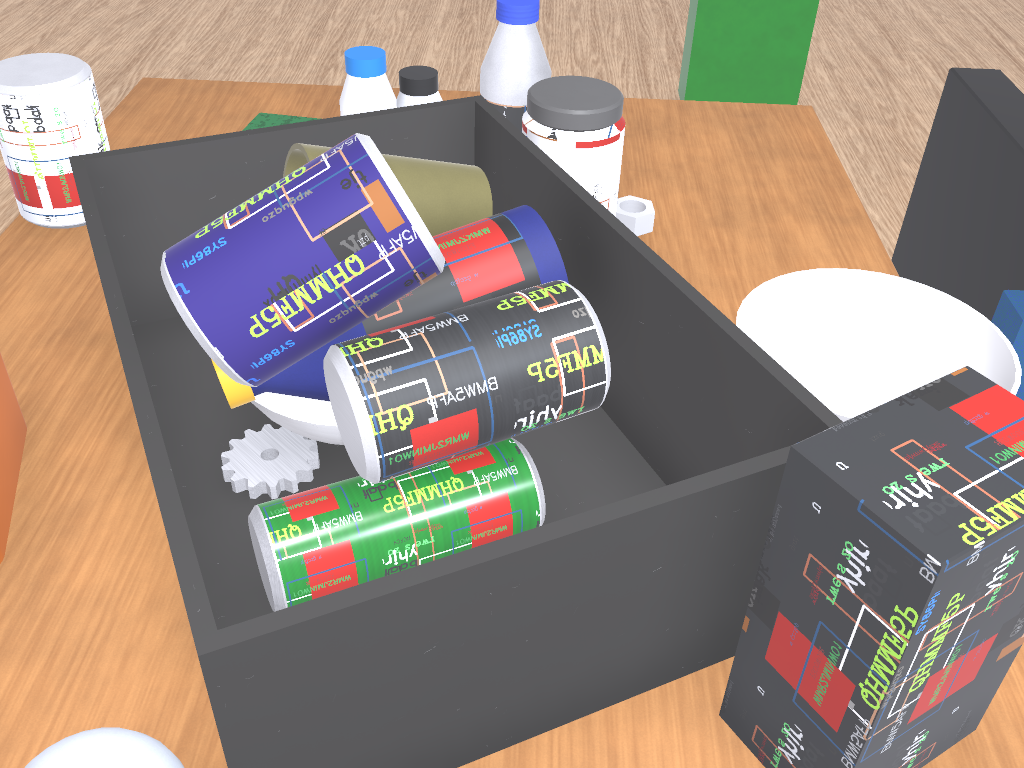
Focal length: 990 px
> How far back from the lens is the bowl at [871, 336]? A rough figure will do. Use a full sentence.
Looking through the camera, the bowl at [871, 336] is about 642 mm away.
> Between the bowl at [871, 336] and the can at [466, 378], what's the distance? A rough figure will do. Use a full sentence.
The distance from the bowl at [871, 336] to the can at [466, 378] is 329 mm.
> So how far away from us is the box at [887, 584] in this picture? A rough figure will do. Use a full sentence.
The camera is separated from the box at [887, 584] by 315 mm.
